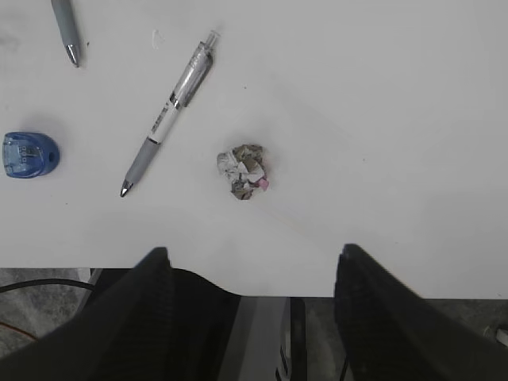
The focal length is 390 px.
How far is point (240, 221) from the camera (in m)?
0.319
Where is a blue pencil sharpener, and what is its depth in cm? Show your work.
Pixel: (30, 152)
Endpoints: (30, 132), (30, 177)
Apparent size = 177 − 132 = 45 px
Real size ≈ 3.5 cm
Distance from the camera = focal length × real size / apparent size = 390 × 3.5 / 45 = 30.3 cm
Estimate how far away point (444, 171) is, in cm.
29.5
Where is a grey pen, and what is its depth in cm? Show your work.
Pixel: (202, 59)
Endpoints: (127, 192), (217, 33)
Apparent size = √((217 − 127)² + (192 − 33)²) = 183 px
Real size ≈ 14.5 cm
Distance from the camera = focal length × real size / apparent size = 390 × 14.5 / 183 = 30.9 cm
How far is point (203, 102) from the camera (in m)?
0.306
